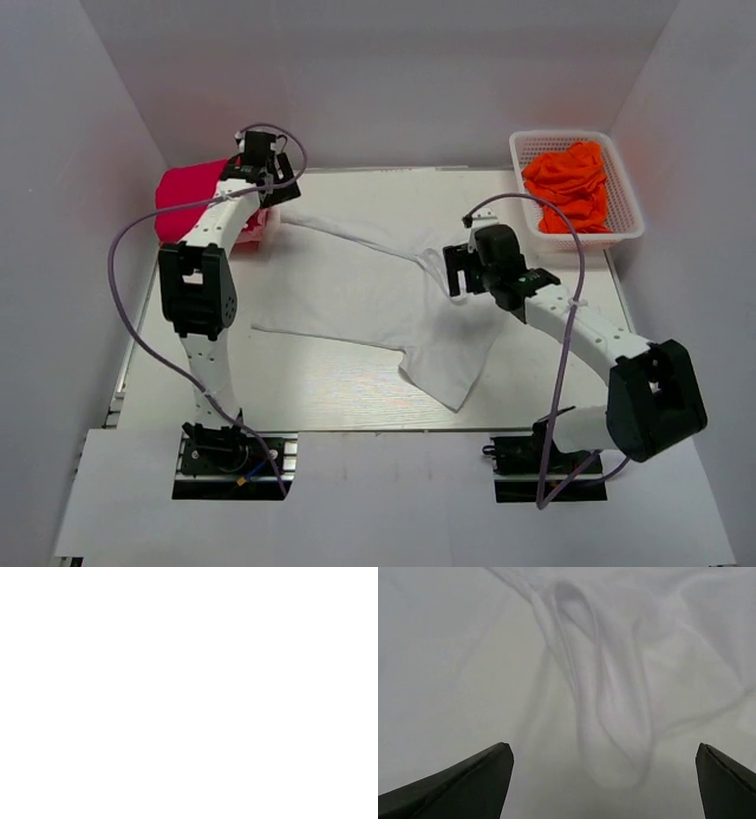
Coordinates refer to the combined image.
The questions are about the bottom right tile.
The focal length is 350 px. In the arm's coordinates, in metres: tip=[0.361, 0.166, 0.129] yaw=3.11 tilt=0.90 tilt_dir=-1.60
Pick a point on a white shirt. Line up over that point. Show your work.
White shirt: at (610, 710)
Where the gripper would land: (610, 737)
Offset right in the image ≈ 0.000 m
Offset up in the image ≈ 0.021 m
Image right, in the arm's axes = (cos(yaw), sin(yaw)) = (cos(3.11), sin(3.11)) = (-1.000, 0.032)
Image up, in the arm's axes = (-sin(yaw), cos(yaw)) = (-0.032, -1.000)
Move = offset right × image right + offset up × image up = 0.000 × (-1.000, 0.032) + 0.021 × (-0.032, -1.000) = (-0.001, -0.021) m
New position = tip + move = (0.361, 0.166) + (-0.001, -0.021) = (0.360, 0.145) m
Distance to move = √((-0.001)² + (-0.021)²) = 0.021 m
Already lined up (within 0.02 m)? 0.021 ≥ 0.02, so no
